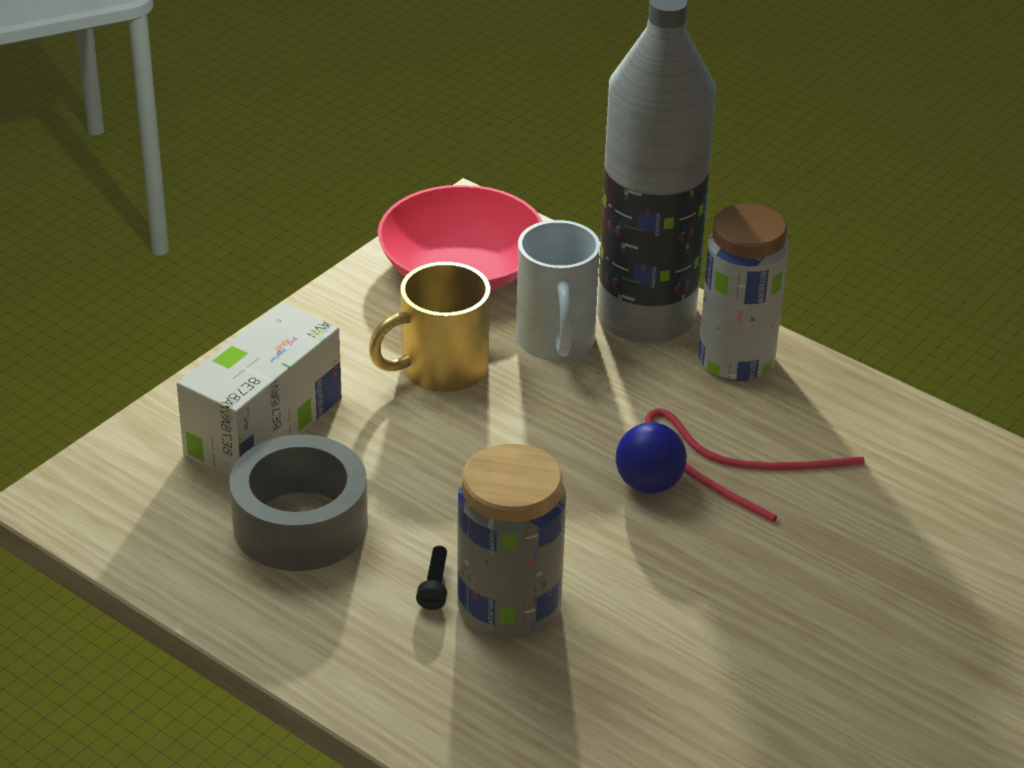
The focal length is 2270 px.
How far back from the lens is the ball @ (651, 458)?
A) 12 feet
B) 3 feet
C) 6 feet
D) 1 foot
C
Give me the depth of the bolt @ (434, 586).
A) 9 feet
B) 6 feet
B
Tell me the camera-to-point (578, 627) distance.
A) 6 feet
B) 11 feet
A
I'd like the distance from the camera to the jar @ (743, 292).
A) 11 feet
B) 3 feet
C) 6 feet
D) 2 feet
C
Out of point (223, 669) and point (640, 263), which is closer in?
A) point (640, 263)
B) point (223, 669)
B
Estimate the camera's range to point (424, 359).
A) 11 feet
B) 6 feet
B
